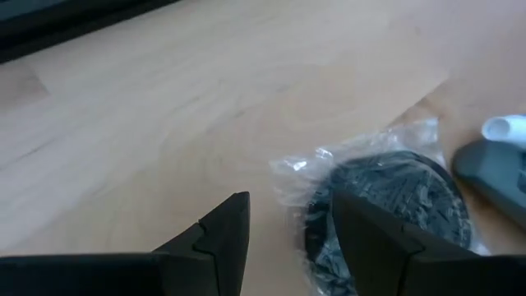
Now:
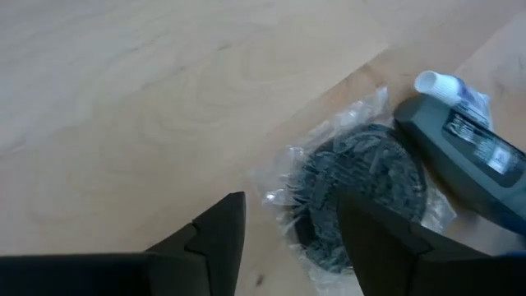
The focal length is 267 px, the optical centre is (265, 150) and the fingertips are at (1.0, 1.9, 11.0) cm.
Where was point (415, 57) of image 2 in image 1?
[477, 89]
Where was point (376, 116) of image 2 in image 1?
[422, 146]
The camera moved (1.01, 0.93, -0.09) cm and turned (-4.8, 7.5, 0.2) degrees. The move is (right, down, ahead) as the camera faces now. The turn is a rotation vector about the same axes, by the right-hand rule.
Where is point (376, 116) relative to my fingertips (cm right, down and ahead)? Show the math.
Match in image 1: (422, 146)
Lens distortion: small
Without the rotation = (422, 146) rotated by (4.8, -7.5, -0.2) degrees = (379, 124)
Shift in y = 124 - 116 = 8 px, too small to triangulate
Estimated depth: about 17.0 cm
Right of the camera = (x - centre x) * depth / focal length = (376 - 265) * 17.0 / 267 = 7.1 cm
Down from the camera = (y - centre y) * depth / focal length = (116 - 150) * 17.0 / 267 = -2.2 cm
From the fingertips = (right, down, depth) - fingertips = (7.1, -2.2, 17.0) - (1.0, 1.9, 11.0) = (6.1, -4.1, 6.0) cm
Between the fingers? no
